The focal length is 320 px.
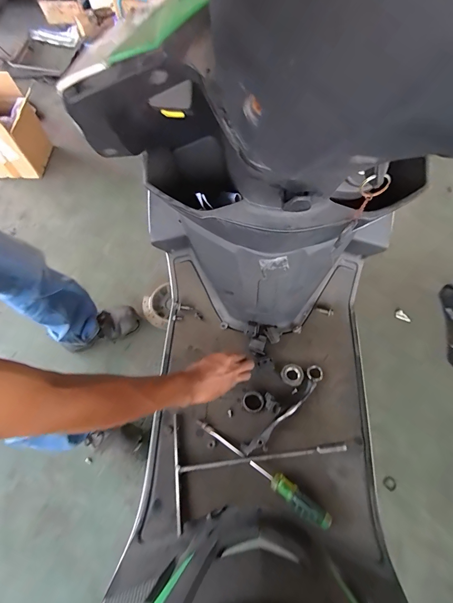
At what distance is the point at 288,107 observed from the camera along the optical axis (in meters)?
0.166

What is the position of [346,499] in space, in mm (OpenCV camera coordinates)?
(211, 346, 569)

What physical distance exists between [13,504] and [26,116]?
1.636m

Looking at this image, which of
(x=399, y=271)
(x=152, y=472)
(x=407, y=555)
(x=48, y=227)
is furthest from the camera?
(x=48, y=227)

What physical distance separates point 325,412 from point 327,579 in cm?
25.5

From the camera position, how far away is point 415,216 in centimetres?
130.1

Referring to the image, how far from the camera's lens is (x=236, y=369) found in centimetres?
59.2

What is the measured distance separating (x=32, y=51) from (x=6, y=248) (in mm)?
1955

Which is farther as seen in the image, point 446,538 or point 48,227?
point 48,227

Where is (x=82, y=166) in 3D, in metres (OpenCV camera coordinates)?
(-0.673, -0.631, 1.517)

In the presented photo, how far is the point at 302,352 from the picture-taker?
2.252 ft

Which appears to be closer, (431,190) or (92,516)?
(92,516)

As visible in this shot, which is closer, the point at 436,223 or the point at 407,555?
the point at 407,555

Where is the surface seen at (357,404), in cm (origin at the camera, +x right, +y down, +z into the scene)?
(26.0, 20.4, 64.3)

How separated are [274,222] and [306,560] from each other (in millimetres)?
497

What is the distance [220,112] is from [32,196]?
1.524 meters

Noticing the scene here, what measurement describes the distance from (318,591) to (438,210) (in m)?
1.345

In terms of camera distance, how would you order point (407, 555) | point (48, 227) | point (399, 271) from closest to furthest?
1. point (407, 555)
2. point (399, 271)
3. point (48, 227)

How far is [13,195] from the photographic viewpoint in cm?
145.7

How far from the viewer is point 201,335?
72.6 cm

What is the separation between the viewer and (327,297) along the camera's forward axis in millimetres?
822

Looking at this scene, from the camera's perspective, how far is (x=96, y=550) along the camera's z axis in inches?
34.90

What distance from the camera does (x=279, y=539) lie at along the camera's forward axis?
1.674 ft
